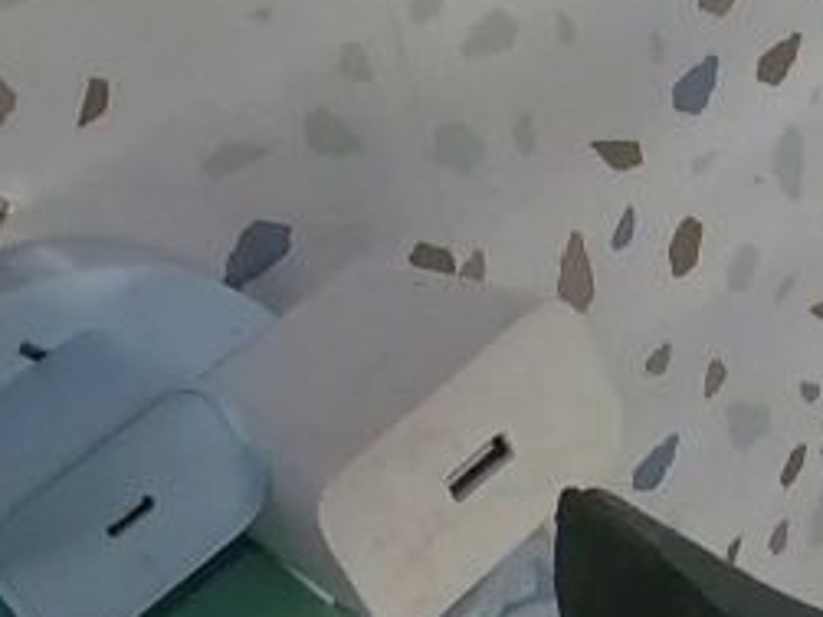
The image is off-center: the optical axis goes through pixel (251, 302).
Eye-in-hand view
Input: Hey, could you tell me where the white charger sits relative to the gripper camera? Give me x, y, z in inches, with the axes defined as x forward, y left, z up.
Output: [7.5, -1.0, -0.6]
